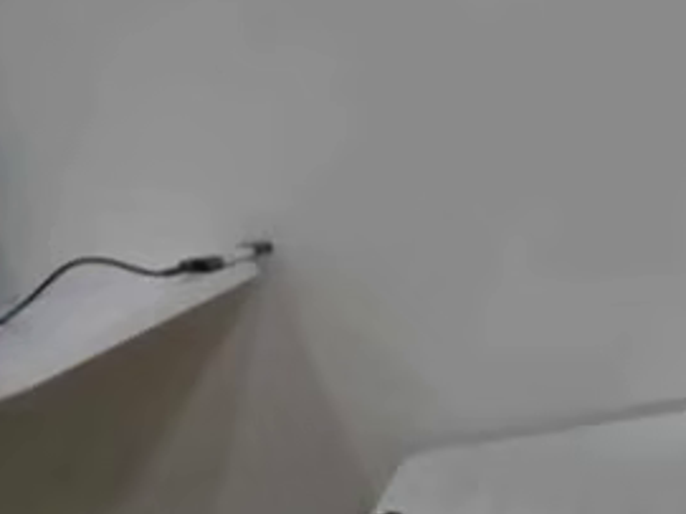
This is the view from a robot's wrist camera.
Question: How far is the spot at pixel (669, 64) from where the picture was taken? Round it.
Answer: Maybe 67cm.

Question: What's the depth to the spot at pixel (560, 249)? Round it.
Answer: That's 72cm.

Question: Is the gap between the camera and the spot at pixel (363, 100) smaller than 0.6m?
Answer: No

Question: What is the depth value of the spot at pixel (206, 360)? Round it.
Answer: Approximately 85cm.

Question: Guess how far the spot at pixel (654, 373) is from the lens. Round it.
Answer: About 72cm from the camera.

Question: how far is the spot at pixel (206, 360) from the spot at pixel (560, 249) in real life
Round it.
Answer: ~36cm

